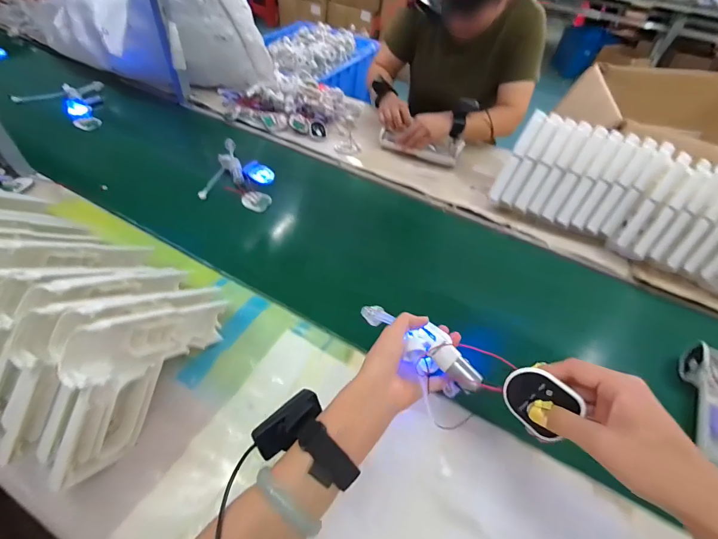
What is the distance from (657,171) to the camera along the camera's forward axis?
70.5 centimetres

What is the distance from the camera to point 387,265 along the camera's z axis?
0.78 meters

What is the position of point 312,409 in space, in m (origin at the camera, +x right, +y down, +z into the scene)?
(-0.044, 0.133, 0.342)

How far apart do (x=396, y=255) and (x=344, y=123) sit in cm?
46.1

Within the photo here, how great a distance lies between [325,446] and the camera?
316 millimetres

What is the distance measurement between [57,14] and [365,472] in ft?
4.70

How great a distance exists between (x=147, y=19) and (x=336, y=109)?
50.1cm

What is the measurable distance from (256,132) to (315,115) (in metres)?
0.16

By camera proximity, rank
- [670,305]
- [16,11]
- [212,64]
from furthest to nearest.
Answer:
[16,11]
[212,64]
[670,305]

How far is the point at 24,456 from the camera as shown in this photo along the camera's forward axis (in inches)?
15.32

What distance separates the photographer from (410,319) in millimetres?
398

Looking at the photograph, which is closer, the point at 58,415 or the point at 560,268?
the point at 58,415

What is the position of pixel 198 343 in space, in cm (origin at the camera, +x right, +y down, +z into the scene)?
(-22.6, 10.4, 50.2)

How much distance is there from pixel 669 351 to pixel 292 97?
103.5 centimetres

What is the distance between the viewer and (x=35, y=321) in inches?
13.88

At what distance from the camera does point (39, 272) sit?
386 mm

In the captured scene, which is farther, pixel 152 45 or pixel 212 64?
pixel 212 64

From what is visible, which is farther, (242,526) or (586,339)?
(586,339)

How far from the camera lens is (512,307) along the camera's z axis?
28.49 inches

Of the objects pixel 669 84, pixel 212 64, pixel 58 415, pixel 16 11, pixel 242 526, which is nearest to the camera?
pixel 242 526

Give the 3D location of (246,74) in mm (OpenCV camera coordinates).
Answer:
(-344, -598, 1099)

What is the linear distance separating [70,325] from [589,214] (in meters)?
0.87

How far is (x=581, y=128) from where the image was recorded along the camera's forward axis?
741 mm
